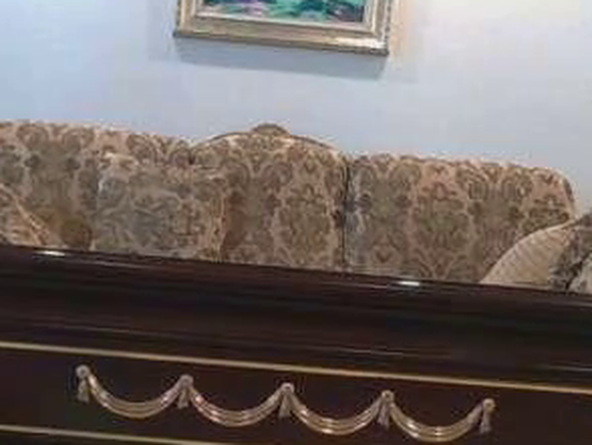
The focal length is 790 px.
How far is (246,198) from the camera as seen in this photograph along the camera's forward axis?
2662 millimetres

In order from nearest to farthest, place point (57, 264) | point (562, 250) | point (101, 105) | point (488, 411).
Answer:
point (57, 264) < point (488, 411) < point (562, 250) < point (101, 105)

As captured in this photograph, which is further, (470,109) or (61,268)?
(470,109)

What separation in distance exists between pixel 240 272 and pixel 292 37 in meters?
2.336

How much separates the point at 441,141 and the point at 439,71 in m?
0.263

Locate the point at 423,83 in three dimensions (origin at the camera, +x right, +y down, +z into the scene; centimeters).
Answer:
(46.9, -51.2, 307.7)

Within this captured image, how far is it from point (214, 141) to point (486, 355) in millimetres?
1995

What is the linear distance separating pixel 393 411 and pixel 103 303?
0.339 m

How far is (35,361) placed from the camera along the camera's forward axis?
828mm

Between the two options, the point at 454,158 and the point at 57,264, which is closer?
the point at 57,264

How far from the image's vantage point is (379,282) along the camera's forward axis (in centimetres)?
84.4

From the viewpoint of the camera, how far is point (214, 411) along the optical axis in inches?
33.37

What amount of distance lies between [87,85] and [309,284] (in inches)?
91.87

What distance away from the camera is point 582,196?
121.14 inches

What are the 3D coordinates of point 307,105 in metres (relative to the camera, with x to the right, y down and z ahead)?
(0.034, -0.431, 3.032)

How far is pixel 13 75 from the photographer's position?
9.571ft

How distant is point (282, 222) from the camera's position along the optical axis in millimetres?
2662

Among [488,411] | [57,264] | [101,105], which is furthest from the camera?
[101,105]

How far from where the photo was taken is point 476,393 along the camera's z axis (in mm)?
877

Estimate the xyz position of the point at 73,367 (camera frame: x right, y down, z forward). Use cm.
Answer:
(-24.3, 15.8, 83.2)

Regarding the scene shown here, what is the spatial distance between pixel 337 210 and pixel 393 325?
6.128 ft

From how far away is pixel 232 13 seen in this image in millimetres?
3019

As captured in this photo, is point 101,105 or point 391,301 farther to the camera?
point 101,105
